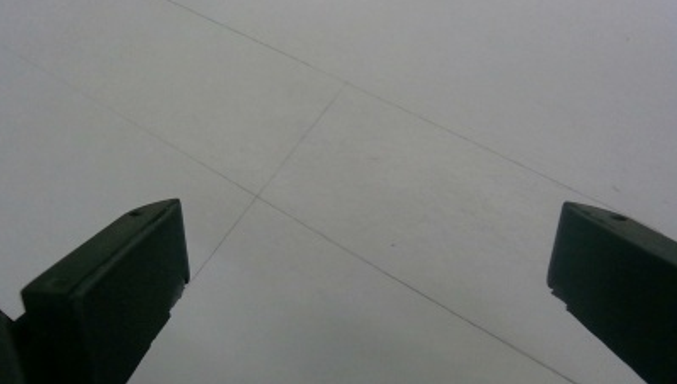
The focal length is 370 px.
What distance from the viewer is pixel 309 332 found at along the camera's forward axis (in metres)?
0.167

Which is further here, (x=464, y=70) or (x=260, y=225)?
(x=464, y=70)

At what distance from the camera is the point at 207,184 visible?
19.8cm

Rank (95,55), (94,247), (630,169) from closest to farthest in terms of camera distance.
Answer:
(94,247)
(630,169)
(95,55)

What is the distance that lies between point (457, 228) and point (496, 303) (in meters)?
0.040

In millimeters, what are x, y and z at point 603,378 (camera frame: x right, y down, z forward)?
(115, 81, 161)

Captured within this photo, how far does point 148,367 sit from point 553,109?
0.843ft

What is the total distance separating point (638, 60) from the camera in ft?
0.799

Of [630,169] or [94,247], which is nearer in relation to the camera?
[94,247]

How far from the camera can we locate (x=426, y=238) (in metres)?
0.187

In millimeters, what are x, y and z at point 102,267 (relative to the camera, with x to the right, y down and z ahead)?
(-41, 13, 63)

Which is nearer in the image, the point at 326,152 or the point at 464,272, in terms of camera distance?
the point at 464,272

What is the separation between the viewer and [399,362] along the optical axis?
162mm

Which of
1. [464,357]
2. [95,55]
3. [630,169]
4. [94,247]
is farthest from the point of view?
[95,55]

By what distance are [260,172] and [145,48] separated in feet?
0.413

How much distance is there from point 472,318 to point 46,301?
0.163m

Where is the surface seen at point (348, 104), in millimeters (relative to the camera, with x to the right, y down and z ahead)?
(6, -53, 224)

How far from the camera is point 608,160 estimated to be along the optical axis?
0.209 metres

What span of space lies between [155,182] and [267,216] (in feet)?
0.215

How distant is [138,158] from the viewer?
0.204 m

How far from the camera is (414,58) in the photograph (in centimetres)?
24.1

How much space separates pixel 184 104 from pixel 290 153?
7.5cm

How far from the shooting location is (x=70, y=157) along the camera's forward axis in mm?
203
